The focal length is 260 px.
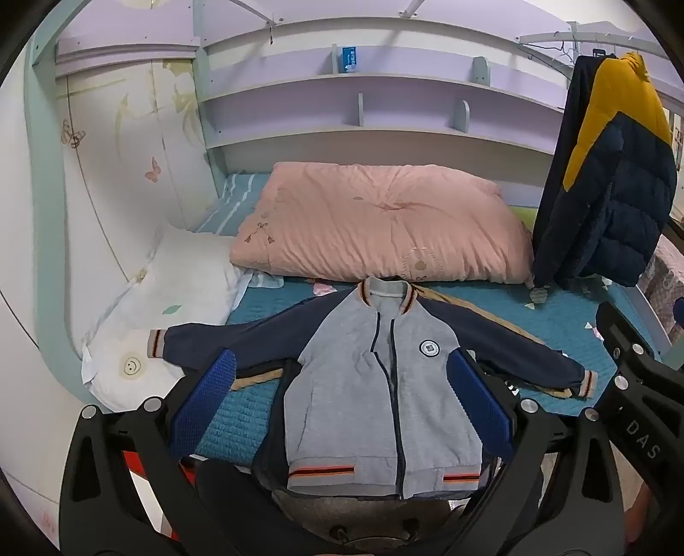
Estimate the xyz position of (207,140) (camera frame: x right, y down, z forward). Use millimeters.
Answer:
(-668, -687, 1053)

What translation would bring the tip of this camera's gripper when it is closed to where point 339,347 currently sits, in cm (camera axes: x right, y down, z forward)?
(-0.7, 12.6, 47.5)

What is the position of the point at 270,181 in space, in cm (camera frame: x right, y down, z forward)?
(-28.2, -38.2, 95.6)

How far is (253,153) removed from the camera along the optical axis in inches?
46.01

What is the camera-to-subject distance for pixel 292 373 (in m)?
0.560

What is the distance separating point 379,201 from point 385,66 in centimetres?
68.6

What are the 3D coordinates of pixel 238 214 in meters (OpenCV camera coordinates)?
(-0.437, -0.272, 1.023)

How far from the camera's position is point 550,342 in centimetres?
58.6

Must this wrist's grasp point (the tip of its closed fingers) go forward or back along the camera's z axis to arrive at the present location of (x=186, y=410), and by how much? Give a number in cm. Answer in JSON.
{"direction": "back", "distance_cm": 6.1}

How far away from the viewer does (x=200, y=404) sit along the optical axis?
0.259 ft

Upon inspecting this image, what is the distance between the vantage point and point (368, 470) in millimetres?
395

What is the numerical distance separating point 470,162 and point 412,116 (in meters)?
0.366

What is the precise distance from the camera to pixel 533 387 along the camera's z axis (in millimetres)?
493

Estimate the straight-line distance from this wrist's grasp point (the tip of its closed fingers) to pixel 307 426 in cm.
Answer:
42.3

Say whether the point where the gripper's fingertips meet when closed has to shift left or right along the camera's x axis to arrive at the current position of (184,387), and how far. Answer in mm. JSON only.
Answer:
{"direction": "left", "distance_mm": 57}

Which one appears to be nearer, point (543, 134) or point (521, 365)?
point (521, 365)

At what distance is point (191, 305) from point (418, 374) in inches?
24.96

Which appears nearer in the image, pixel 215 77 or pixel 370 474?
pixel 370 474

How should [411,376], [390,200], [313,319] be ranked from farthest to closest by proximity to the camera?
[390,200] > [313,319] > [411,376]

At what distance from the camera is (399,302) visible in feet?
2.385

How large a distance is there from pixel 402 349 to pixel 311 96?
42.90 inches

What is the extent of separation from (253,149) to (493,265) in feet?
3.869

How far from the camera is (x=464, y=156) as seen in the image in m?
1.076

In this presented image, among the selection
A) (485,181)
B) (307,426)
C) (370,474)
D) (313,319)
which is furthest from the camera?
(485,181)

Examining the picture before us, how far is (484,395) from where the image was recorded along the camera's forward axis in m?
0.079

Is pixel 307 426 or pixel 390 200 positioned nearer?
pixel 307 426

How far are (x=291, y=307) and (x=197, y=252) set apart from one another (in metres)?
0.400
